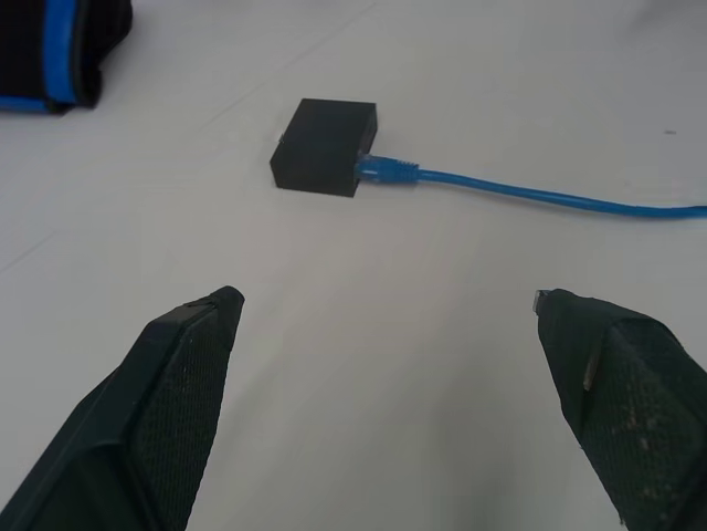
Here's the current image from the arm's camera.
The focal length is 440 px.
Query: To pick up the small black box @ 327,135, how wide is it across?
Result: about 4.4 cm
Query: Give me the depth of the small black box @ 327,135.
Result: about 21.7 cm
